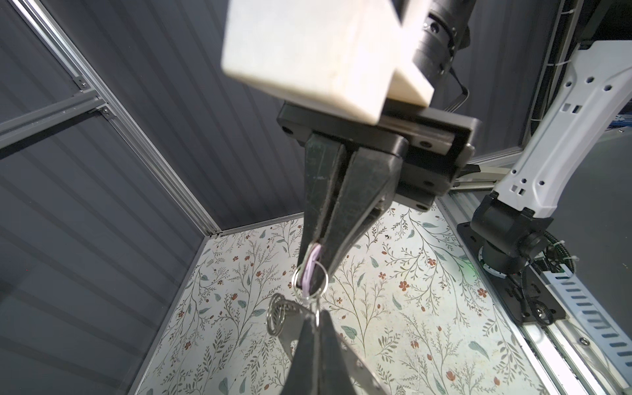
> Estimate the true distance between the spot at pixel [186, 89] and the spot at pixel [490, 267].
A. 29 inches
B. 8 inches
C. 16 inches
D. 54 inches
A. 29 inches
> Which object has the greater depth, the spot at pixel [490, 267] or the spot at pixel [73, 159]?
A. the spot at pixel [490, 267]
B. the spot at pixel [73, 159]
B. the spot at pixel [73, 159]
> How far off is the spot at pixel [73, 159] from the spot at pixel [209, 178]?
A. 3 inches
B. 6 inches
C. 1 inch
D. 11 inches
D. 11 inches
